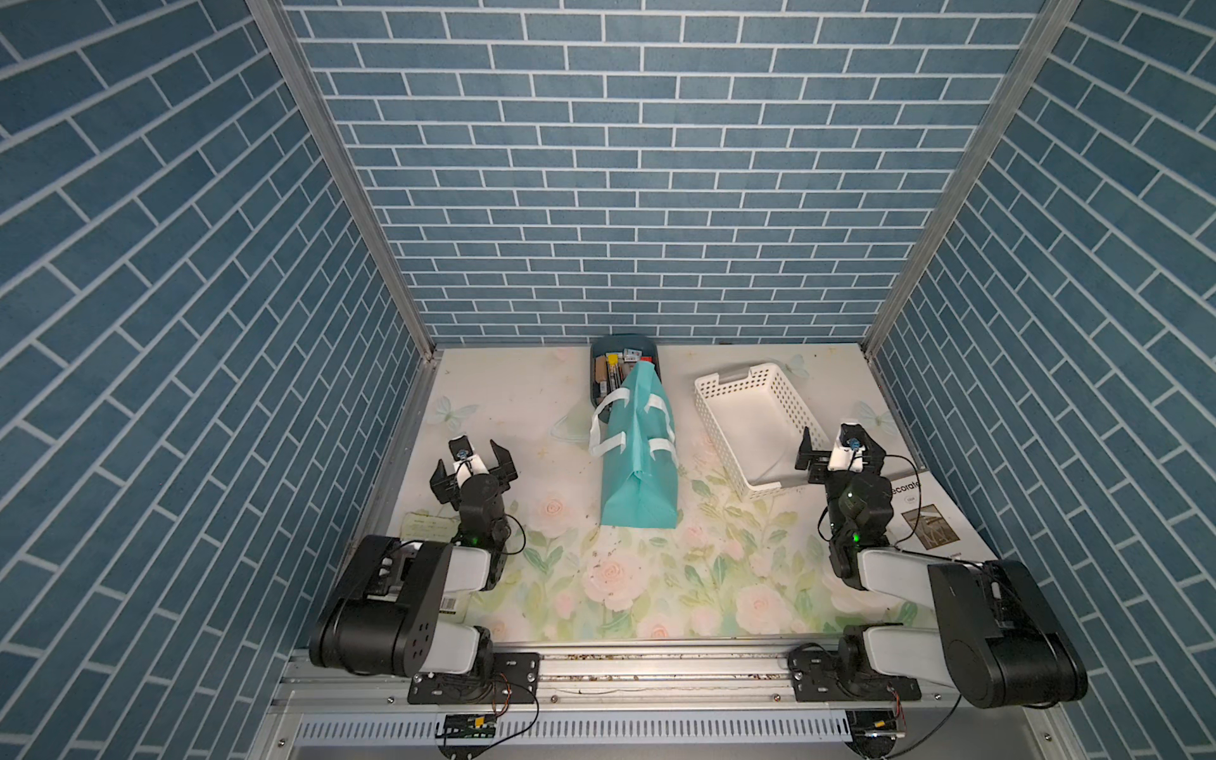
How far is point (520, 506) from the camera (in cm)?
94.6
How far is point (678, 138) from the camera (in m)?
0.866
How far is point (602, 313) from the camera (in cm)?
118.7
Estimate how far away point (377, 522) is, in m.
0.945
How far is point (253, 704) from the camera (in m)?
0.697
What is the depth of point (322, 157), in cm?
85.6
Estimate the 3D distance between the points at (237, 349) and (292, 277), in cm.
17.5
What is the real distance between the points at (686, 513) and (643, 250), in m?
0.580
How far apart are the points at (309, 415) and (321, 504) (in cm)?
16.8
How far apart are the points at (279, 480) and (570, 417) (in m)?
0.549
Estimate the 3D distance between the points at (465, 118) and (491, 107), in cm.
5.4
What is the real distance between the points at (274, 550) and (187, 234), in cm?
47.0
